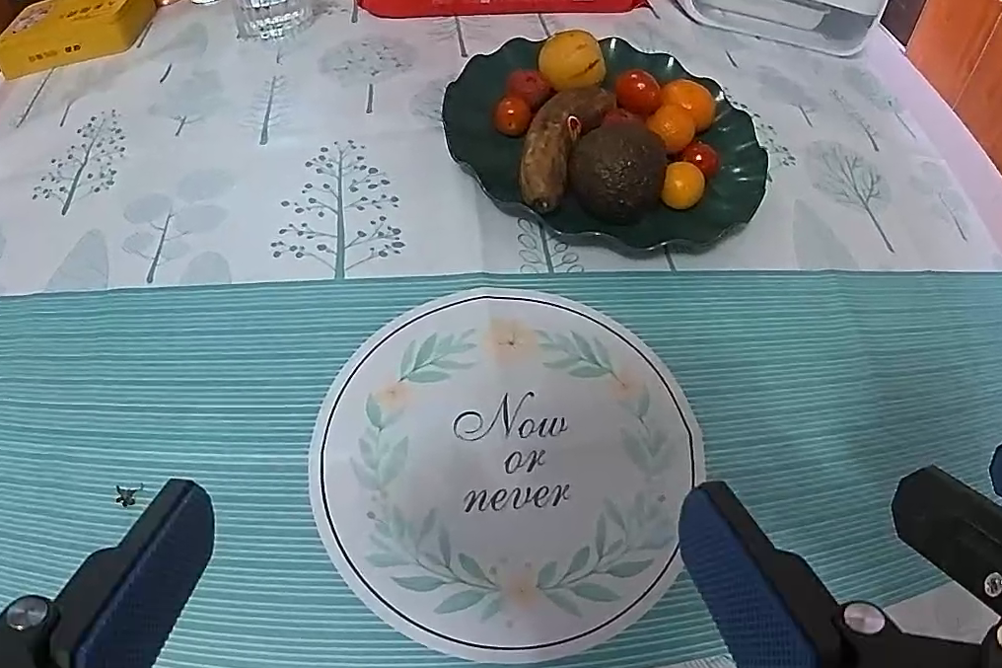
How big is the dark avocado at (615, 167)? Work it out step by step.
Physical size ≈ 6.2 cm
Endpoints: (586, 134), (652, 209)
Size in the image = √((652 - 586)² + (209 - 134)²) = 100 px
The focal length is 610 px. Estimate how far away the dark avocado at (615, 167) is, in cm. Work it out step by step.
Depth = focal length × physical size / size in the image = 610 × 6.2 / 100 = 37.8 cm
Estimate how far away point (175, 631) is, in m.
0.248
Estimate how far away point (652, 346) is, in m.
0.338
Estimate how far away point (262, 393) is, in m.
0.323
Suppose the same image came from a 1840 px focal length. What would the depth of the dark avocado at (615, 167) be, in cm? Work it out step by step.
Depth = focal length × physical size / size in the image = 1840 × 6.2 / 100 = 114.1 cm
